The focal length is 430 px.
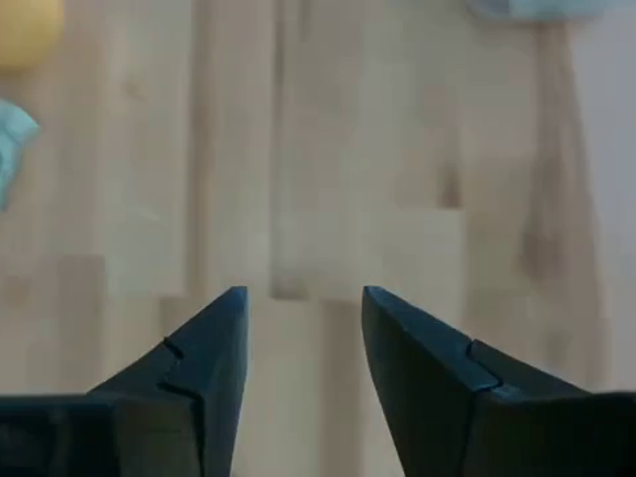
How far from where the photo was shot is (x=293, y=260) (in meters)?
0.208

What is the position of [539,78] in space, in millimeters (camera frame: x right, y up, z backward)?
(100, 73, -206)

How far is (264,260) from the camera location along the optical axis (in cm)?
20.8

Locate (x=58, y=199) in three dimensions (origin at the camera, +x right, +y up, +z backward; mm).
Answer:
(-138, 21, -215)

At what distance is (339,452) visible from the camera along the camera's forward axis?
202mm

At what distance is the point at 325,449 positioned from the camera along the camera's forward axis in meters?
0.203

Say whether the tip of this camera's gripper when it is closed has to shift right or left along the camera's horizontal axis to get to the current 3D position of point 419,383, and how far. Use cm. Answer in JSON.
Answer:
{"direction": "right", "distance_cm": 1.9}

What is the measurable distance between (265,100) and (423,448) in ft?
0.580

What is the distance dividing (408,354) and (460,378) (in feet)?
0.052

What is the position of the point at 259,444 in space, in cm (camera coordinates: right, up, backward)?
(-2.8, -9.9, -20.4)

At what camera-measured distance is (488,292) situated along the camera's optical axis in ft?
0.665

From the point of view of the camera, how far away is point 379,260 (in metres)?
0.206

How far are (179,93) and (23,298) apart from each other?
0.137 m

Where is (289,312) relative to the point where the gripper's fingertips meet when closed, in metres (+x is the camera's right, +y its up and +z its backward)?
(-0.013, -0.017, -0.097)

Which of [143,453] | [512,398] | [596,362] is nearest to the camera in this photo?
[143,453]

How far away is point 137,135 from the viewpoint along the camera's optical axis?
0.704ft

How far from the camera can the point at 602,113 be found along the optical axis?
0.204 meters

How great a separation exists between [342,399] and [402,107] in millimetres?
140

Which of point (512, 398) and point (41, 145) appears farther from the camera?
point (41, 145)

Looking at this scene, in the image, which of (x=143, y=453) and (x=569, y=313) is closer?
(x=143, y=453)

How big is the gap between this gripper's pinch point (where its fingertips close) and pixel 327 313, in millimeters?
98

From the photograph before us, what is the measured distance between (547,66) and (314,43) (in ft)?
0.353

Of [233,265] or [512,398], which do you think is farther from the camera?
[233,265]

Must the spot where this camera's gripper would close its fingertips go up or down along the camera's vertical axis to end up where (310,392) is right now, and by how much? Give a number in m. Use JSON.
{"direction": "down", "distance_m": 0.055}

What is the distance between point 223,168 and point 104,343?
4.26 inches

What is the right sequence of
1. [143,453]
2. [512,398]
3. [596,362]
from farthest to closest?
[596,362]
[512,398]
[143,453]

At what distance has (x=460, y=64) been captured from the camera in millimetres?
208
